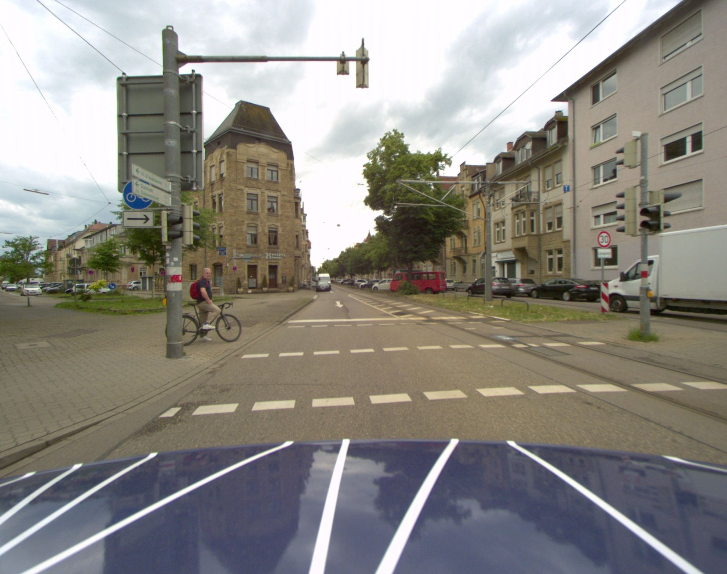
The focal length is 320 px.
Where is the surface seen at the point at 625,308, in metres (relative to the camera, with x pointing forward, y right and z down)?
(13.11, 10.12, 0.82)

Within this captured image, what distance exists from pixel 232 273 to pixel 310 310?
1956cm

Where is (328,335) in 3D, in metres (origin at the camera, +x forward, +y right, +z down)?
(9.07, -1.03, 1.37)

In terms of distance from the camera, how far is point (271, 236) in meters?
35.2

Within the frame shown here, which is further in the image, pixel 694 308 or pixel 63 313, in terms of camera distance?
pixel 63 313

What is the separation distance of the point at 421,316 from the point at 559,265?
19.2m

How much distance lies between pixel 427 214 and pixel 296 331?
15102 mm

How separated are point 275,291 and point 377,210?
15.8m

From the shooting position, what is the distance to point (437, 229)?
25.0 metres

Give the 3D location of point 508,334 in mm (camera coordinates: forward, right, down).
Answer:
(9671, 4178, 1361)

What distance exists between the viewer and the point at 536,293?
23131 millimetres

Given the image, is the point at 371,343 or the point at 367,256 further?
the point at 367,256

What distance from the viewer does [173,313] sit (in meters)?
13.2

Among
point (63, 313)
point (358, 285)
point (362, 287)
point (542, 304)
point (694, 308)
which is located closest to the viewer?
point (694, 308)

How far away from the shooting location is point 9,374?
17.0 feet

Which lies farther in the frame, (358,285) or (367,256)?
(358,285)

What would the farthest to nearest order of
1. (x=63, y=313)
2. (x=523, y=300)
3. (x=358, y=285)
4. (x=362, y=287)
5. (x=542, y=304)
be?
1. (x=358, y=285)
2. (x=362, y=287)
3. (x=523, y=300)
4. (x=542, y=304)
5. (x=63, y=313)

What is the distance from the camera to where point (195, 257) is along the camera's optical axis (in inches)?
1427

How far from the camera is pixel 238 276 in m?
32.4

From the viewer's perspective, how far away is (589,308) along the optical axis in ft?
57.5

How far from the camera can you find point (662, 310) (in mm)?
11845

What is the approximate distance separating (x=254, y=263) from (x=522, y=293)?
2523 cm

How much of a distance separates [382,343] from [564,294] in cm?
1712
